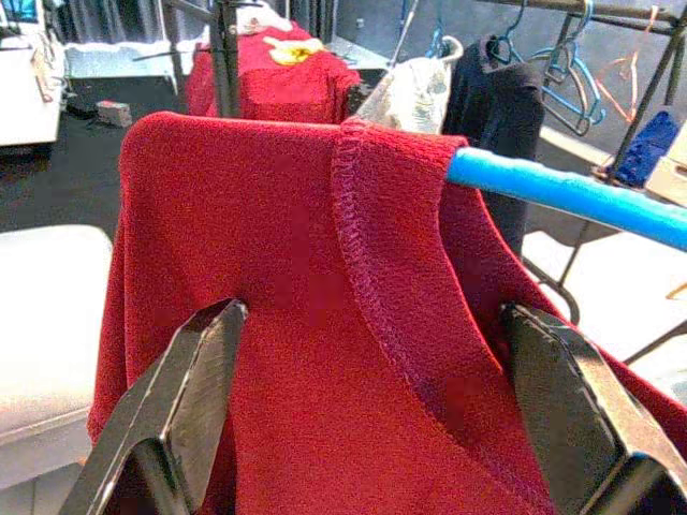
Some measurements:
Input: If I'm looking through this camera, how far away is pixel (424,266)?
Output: 9.2 centimeters
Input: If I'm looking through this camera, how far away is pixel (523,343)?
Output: 8.8 centimeters
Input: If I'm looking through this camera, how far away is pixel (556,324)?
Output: 8.6 centimeters
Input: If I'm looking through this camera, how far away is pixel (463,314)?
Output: 9.5 centimeters
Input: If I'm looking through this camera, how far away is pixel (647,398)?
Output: 8.9 centimeters
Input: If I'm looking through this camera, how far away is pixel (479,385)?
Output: 9.6 centimeters
